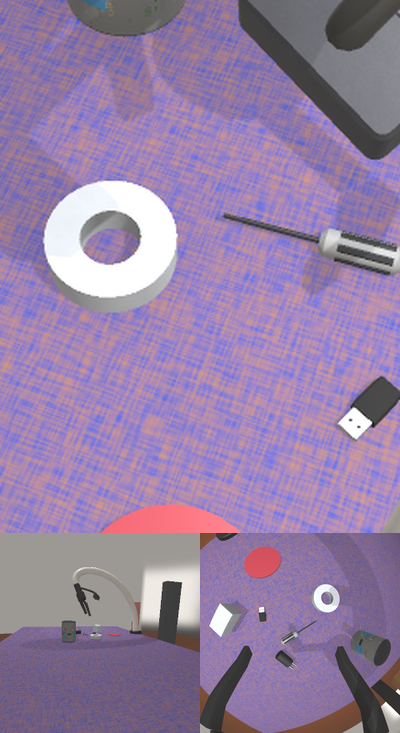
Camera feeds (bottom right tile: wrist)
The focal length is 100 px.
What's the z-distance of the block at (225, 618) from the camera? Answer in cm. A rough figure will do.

16 cm

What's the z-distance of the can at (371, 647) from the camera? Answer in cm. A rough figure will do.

20 cm

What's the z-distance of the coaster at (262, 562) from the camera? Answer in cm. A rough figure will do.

19 cm

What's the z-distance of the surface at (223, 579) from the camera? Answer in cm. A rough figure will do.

18 cm

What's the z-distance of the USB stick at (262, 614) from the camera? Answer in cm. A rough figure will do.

22 cm

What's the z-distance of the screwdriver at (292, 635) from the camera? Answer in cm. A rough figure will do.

23 cm

